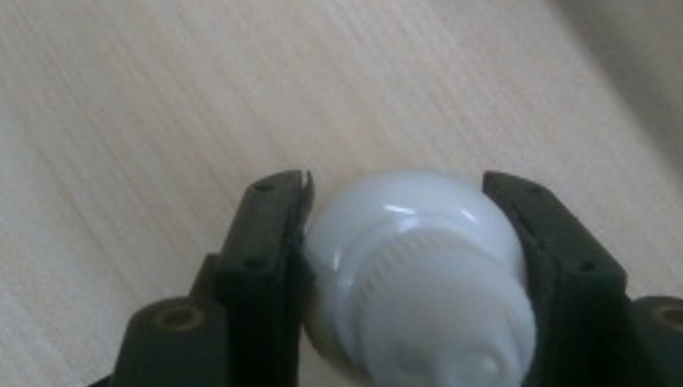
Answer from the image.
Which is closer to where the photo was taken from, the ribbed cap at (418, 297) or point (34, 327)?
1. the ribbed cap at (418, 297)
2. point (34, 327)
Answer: 1
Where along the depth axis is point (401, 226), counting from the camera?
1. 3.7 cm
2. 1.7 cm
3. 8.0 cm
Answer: 3
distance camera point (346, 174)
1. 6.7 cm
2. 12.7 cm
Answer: 2
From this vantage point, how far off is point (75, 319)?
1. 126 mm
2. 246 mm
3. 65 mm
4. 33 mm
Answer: 1
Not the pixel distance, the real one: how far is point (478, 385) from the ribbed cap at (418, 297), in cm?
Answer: 1.2 cm.
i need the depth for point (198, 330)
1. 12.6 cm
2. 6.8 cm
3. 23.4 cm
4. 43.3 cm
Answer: 2
